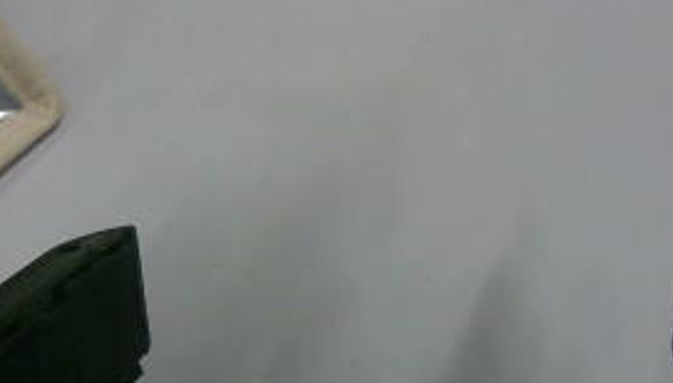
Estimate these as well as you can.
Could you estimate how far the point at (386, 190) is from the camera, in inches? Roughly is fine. 6 in
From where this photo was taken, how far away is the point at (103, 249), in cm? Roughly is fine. 8 cm
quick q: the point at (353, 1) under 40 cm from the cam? Yes
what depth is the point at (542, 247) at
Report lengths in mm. 159 mm
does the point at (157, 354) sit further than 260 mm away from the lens No
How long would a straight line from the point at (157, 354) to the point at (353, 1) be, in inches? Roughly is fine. 6 in
